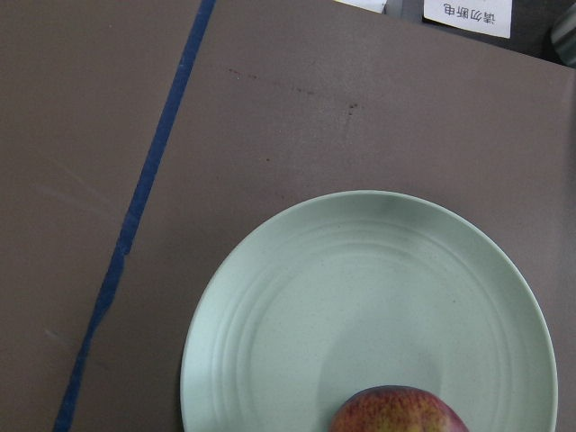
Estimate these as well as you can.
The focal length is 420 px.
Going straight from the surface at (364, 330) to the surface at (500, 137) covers 0.179m.
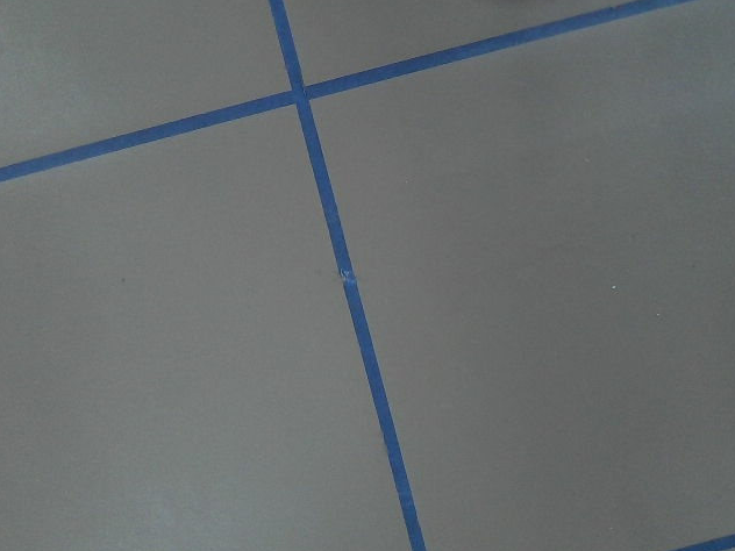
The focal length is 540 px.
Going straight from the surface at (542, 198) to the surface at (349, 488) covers 0.258m.
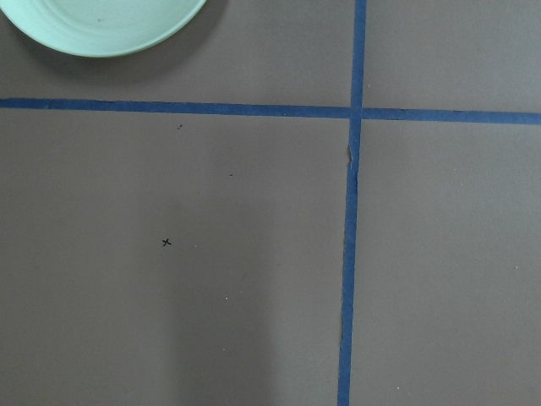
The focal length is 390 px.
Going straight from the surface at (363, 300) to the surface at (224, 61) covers 0.251m.
